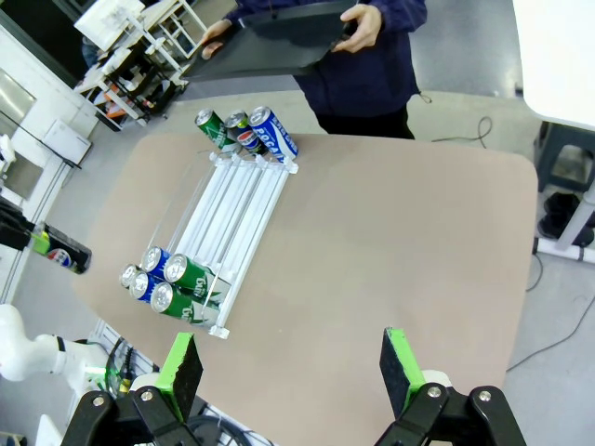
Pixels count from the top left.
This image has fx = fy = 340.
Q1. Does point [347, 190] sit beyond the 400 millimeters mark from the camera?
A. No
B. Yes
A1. B

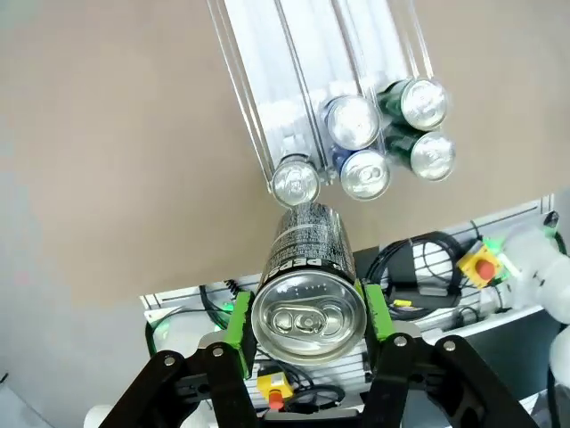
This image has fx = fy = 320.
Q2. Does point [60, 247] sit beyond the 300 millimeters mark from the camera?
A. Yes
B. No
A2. A

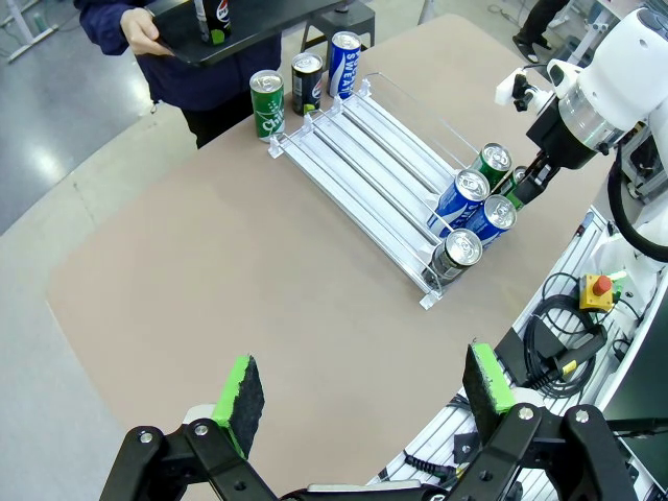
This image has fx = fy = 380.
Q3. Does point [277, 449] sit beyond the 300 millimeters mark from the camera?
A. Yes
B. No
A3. A

